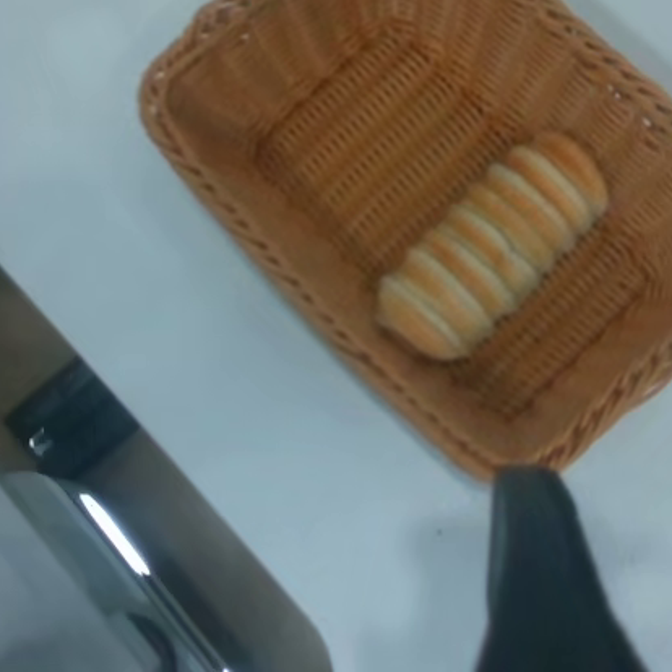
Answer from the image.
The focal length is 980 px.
What is the length of the loaf at its widest or tallest, whichever is longer? I need it in mm. Format: JSON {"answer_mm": 141}
Can I get the width of the loaf? I need it in mm. Format: JSON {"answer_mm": 63}
Can you tell how far the loaf is from the camera? I need it in mm. Format: JSON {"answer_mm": 517}
Tell me the distance between the camera and the basket. I need it in mm. Format: JSON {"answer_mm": 566}
